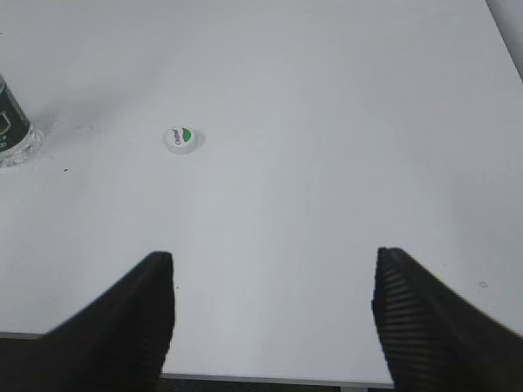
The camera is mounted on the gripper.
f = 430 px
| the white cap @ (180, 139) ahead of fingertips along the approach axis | 33.2 cm |
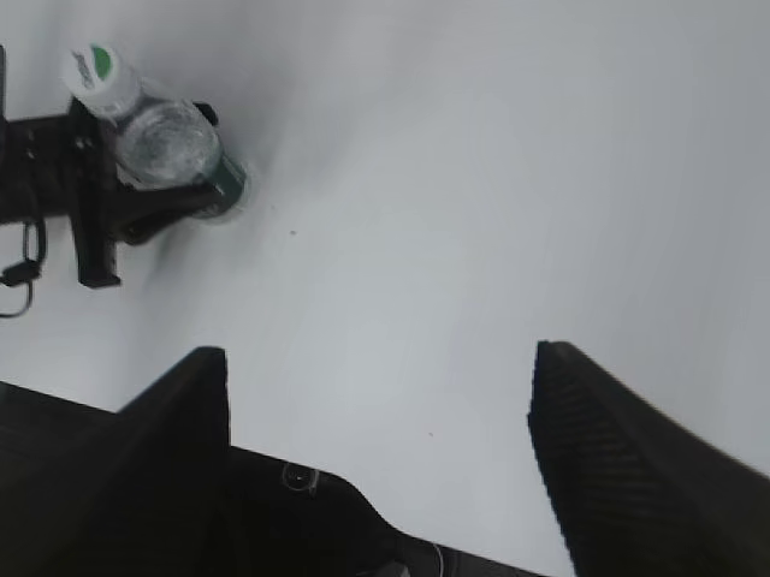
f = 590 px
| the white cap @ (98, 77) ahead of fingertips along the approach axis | 22.6 cm |
